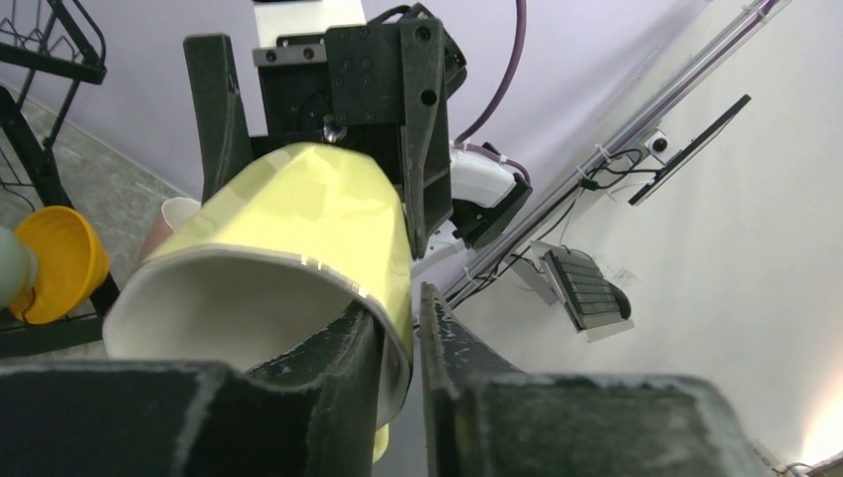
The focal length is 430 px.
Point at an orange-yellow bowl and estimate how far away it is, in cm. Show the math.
Location: (54, 231)
Edges: (55, 320), (65, 206)
Size in the image = √((65 − 55)² + (320 − 206)²) = 114 px
Real size ≈ 12.2 cm
Depth = focal length × real size / size in the image = 430 × 12.2 / 114 = 46.0 cm
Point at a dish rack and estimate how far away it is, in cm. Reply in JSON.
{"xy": [54, 47], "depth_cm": 47.1}
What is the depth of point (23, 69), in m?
0.73
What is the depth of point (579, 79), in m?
0.80
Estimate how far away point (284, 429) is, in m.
0.05
